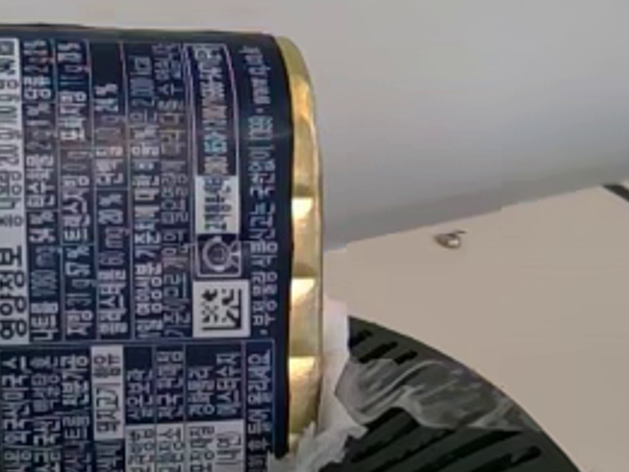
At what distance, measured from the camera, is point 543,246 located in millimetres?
527

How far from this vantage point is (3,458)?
9.9cm

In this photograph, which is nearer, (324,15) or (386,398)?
(386,398)

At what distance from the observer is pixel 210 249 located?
0.10 meters

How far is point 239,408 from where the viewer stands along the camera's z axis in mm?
107

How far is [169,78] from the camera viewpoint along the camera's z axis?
106mm

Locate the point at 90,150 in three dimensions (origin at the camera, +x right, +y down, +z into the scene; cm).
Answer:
(-2.4, -0.9, 10.2)

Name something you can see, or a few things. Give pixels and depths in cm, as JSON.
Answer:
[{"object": "dark blue printed label", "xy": [136, 352], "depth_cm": 10.3}]

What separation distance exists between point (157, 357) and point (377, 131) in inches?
17.71

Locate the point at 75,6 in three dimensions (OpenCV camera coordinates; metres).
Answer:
(-0.100, -0.096, 0.396)

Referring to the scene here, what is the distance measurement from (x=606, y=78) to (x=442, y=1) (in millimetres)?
161

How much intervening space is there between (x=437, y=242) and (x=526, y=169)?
0.16 metres

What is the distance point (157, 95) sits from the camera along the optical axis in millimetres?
105

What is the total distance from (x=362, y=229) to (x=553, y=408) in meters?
0.20

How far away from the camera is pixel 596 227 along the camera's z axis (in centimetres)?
56.0

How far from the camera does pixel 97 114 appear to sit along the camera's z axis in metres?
0.10

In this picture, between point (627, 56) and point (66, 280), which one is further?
point (627, 56)

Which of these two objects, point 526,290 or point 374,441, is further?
point 526,290
